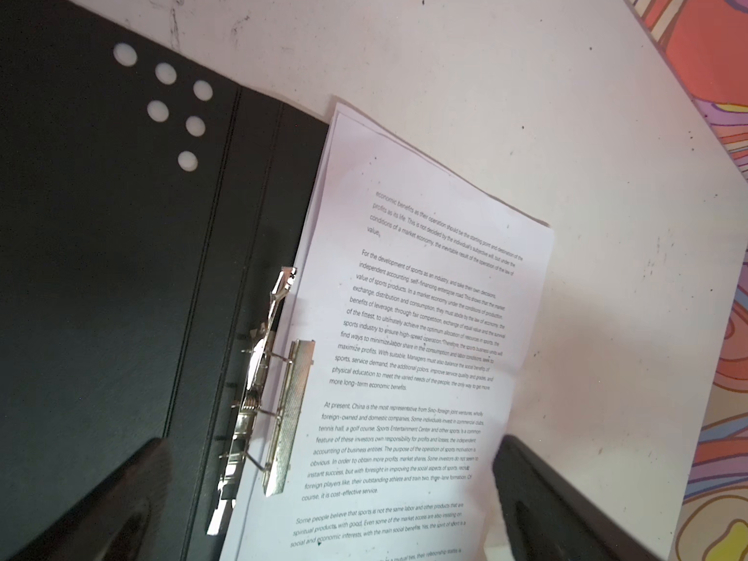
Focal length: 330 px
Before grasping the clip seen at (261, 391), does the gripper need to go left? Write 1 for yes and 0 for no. 1
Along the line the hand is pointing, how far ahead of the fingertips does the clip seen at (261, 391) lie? 6.2 cm.
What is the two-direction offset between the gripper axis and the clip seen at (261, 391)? 3.1 cm to the left, 3.6 cm down.
